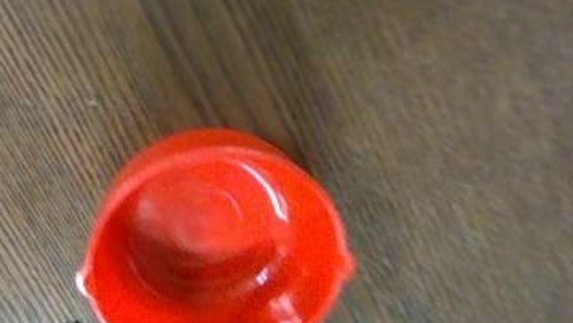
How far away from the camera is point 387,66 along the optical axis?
153 mm

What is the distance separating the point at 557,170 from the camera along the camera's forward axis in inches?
6.83

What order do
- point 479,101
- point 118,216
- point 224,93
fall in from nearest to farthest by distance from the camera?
point 118,216 < point 224,93 < point 479,101

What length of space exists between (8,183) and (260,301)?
0.242 feet

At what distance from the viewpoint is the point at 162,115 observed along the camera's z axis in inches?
5.40

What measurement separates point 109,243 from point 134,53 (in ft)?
0.165

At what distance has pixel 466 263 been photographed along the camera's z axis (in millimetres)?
170

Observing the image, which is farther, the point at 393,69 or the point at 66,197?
the point at 393,69

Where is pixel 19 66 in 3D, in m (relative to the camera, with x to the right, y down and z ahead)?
(-0.068, -0.025, 0.125)

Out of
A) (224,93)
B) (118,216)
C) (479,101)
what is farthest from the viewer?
(479,101)

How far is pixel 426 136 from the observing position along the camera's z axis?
6.28 inches

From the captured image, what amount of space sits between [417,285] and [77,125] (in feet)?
0.366

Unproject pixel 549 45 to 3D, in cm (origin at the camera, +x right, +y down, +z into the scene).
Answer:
(7.5, -3.4, 16.6)

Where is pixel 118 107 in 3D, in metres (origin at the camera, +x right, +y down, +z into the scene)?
(-0.045, -0.014, 0.133)

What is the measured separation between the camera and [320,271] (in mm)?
125

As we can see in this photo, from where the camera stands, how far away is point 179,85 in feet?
0.450

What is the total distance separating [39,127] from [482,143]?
12.7 cm

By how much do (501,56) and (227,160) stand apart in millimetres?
89

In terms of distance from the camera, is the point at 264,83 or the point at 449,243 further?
the point at 449,243

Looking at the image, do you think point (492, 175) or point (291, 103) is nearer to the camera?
point (291, 103)

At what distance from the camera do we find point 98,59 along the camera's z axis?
0.130m

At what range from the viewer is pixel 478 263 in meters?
0.171

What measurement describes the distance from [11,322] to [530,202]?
0.521 feet
